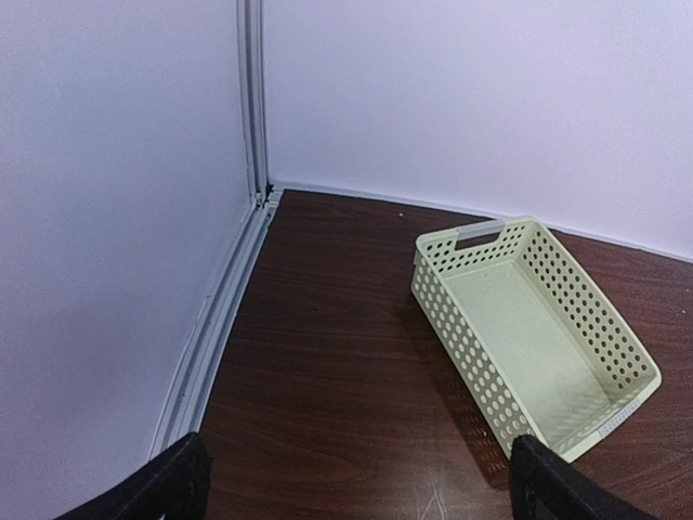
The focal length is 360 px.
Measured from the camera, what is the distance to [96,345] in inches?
9.42

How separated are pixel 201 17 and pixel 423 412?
49.7 centimetres

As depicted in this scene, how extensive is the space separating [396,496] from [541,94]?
56.7 centimetres

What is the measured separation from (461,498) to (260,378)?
0.245 m

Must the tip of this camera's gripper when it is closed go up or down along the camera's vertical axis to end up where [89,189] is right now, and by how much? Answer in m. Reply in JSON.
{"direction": "up", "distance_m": 0.113}

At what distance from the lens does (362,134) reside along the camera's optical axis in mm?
553

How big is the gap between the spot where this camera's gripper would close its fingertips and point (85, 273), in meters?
0.246

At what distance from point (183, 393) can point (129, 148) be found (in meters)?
0.260

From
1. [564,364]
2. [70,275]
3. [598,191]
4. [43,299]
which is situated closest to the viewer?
[43,299]

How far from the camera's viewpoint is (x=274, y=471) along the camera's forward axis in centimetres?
30.7

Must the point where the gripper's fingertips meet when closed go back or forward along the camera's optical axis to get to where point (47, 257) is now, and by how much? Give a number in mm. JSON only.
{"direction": "forward", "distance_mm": 86}

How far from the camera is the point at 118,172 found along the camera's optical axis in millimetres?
248

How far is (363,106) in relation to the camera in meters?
0.518

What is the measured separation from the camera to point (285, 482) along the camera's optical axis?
301 mm

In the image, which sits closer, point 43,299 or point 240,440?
point 43,299

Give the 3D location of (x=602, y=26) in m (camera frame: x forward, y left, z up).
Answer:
(0.367, -0.363, 0.359)

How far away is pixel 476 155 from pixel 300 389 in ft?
1.459

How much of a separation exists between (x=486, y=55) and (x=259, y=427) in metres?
0.556

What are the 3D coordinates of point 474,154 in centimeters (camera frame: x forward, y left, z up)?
(55.3, -19.4, 19.0)

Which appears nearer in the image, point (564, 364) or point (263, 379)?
point (263, 379)

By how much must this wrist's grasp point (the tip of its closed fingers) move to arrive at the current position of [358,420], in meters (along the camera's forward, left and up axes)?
(0.259, -0.002, -0.100)

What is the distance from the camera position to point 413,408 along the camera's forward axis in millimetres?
365

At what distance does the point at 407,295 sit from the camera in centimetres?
47.1

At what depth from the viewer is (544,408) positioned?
368 mm

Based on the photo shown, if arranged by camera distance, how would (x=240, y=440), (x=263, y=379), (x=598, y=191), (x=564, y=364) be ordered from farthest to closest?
1. (x=598, y=191)
2. (x=564, y=364)
3. (x=263, y=379)
4. (x=240, y=440)

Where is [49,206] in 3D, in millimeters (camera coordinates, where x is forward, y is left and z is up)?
(175, 197, 42)

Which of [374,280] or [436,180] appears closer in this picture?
[374,280]
